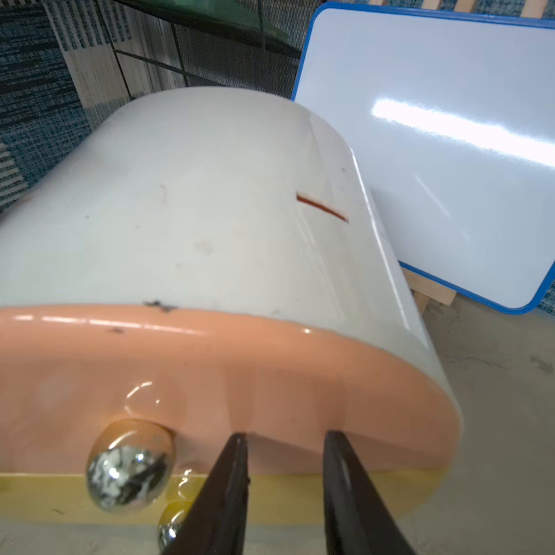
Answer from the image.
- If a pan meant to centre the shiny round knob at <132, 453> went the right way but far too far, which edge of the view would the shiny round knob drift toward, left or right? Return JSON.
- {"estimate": "right"}
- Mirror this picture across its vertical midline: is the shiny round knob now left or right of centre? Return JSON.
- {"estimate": "right"}
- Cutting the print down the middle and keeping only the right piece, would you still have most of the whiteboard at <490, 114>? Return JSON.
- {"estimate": "yes"}
